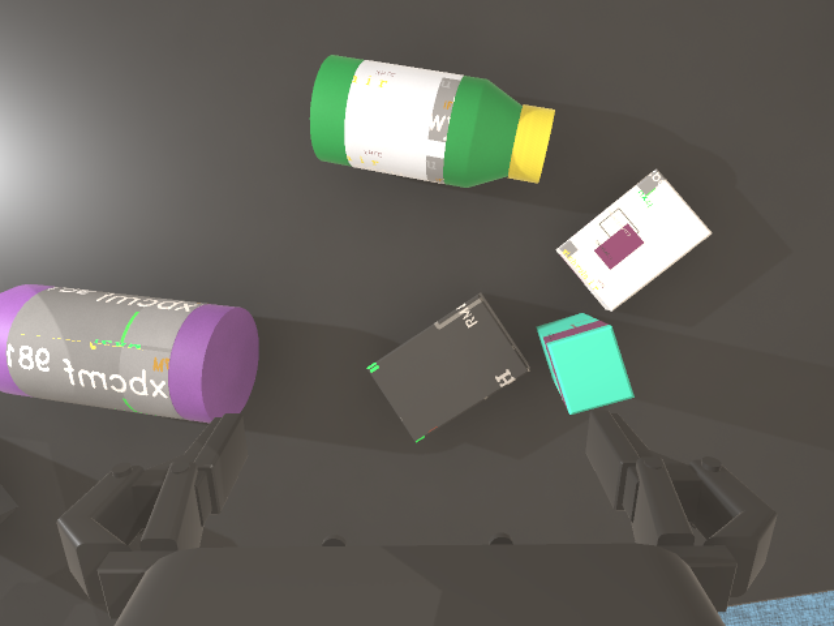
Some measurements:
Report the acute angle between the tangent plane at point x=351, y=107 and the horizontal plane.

7 degrees

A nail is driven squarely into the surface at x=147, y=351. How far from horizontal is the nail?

75 degrees

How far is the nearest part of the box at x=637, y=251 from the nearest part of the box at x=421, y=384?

3.9 cm

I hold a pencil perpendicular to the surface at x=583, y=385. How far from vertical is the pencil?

0 degrees

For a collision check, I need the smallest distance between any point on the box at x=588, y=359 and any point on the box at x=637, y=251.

0.9 cm

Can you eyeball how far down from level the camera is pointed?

80 degrees

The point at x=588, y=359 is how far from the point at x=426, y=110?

11.3 cm

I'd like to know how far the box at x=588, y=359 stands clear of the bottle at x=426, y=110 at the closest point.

6.0 cm

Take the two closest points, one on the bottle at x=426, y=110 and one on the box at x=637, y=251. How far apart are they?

2.7 cm

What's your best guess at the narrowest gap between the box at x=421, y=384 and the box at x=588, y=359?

0.9 cm

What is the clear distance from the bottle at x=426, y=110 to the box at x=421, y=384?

4.6 cm

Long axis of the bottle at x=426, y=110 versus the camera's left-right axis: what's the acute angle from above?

12 degrees

